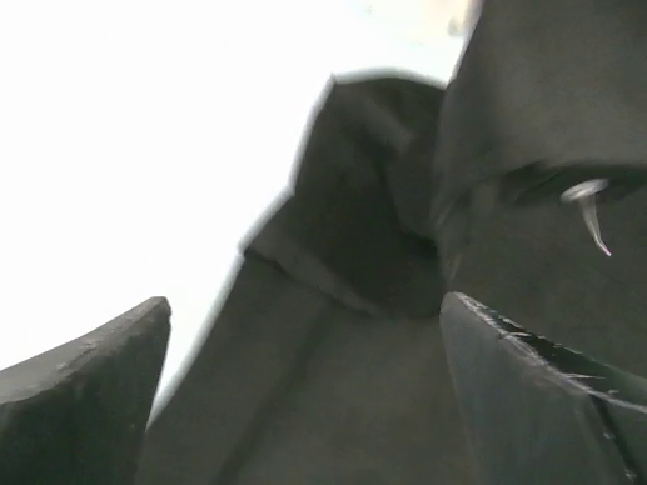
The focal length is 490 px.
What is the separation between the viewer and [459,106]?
194mm

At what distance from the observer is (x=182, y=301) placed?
39.6 centimetres

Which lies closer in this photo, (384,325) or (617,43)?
(617,43)

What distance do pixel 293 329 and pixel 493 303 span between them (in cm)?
16.0

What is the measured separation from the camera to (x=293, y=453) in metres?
0.347

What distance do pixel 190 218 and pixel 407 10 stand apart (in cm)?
27.4

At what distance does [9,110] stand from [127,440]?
1.498ft

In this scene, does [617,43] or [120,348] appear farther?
[617,43]

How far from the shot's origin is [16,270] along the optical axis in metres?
0.408

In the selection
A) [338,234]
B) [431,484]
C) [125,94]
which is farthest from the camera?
[125,94]

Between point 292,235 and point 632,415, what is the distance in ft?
1.155

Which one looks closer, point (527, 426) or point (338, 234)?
point (527, 426)

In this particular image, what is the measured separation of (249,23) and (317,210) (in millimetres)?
235

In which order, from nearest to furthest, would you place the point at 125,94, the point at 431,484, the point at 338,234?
the point at 431,484 → the point at 338,234 → the point at 125,94

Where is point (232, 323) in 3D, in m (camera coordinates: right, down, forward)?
(-0.072, 0.064, 0.382)

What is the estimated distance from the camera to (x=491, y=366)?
11.4cm

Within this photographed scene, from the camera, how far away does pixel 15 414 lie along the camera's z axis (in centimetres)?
7.1

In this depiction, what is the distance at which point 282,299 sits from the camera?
0.388 meters

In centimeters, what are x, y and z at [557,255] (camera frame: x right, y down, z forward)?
(19.1, 1.1, 40.2)

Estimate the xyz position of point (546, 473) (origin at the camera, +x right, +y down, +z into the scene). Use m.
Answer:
(0.040, 0.042, 0.088)

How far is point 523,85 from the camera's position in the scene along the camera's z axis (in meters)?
0.175

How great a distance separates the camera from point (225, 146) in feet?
1.489

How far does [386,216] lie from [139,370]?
1.031 ft
